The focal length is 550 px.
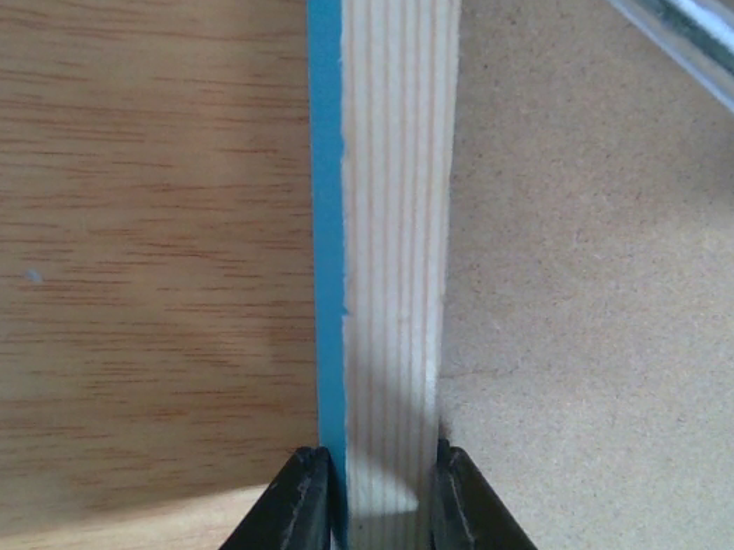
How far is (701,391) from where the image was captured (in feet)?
0.351

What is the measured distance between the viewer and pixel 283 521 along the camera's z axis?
0.067 meters

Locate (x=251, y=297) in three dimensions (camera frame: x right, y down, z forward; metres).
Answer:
(-0.018, 0.004, 0.088)

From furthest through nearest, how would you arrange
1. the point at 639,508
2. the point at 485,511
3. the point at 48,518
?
the point at 639,508, the point at 48,518, the point at 485,511

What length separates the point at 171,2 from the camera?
73 mm

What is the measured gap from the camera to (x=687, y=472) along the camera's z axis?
11.2 centimetres

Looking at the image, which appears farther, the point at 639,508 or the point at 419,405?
the point at 639,508

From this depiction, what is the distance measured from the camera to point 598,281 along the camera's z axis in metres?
0.094

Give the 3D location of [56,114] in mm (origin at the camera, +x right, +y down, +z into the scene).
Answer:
(-41, -21, 73)

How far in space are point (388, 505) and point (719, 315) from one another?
0.073m

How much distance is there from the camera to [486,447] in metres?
0.098

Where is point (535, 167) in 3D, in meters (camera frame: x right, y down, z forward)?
(0.026, -0.017, 0.084)

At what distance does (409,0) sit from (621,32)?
39 mm

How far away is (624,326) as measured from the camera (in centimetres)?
9.8

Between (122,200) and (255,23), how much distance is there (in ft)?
0.102

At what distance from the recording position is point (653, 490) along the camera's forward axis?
0.112 m

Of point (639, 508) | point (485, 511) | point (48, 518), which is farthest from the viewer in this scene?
point (639, 508)

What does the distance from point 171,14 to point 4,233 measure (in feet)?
0.122

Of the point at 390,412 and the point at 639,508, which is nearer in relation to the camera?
the point at 390,412

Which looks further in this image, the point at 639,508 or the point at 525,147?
the point at 639,508

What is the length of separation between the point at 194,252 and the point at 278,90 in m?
0.027

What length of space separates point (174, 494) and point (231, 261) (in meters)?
0.043

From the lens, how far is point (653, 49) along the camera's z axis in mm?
84
